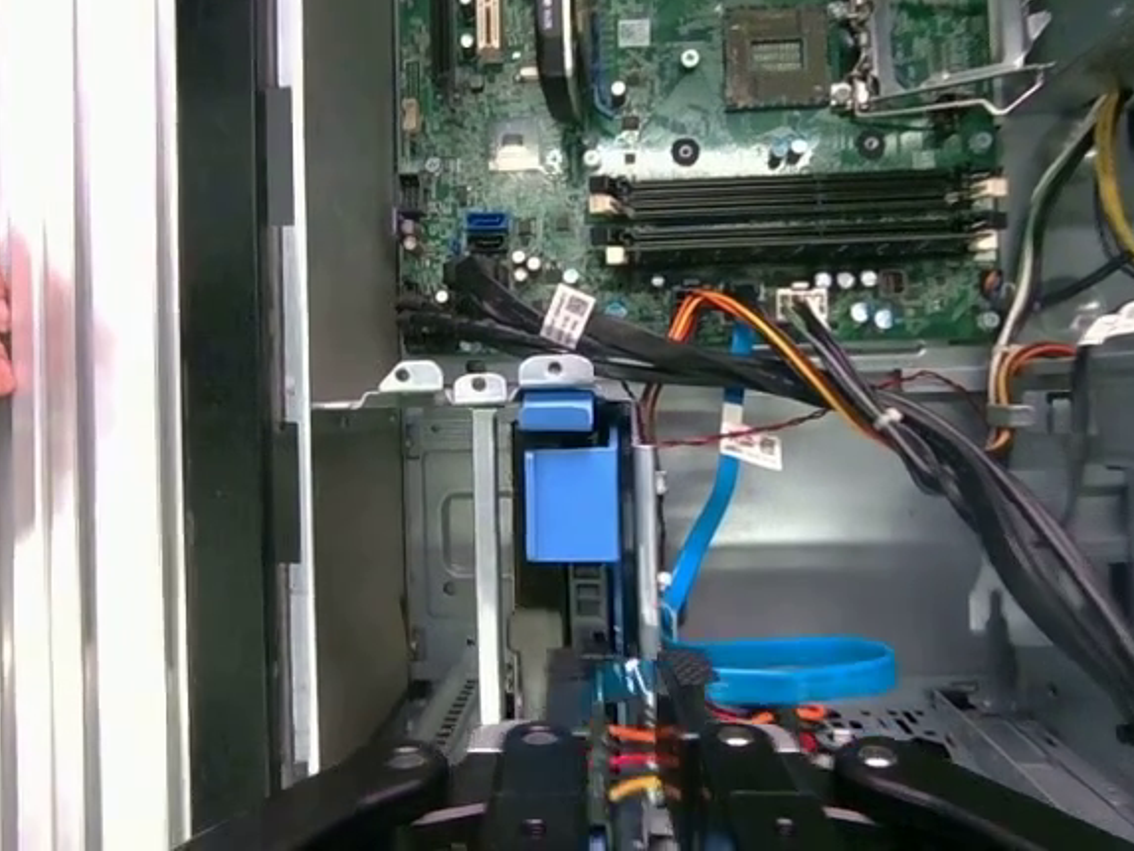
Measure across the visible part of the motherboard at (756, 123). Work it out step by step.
True span ≈ 24.3 cm
Endpoints: (398, 123), (996, 123)
Apparent span = 996 − 398 = 598 px
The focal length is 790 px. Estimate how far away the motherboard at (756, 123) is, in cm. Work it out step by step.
Depth = focal length × true span / apparent span = 790 × 24.3 / 598 = 32.1 cm
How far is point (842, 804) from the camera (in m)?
0.108
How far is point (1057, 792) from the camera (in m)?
0.239
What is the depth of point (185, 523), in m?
0.172
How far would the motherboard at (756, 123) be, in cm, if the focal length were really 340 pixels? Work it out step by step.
Depth = focal length × true span / apparent span = 340 × 24.3 / 598 = 13.8 cm
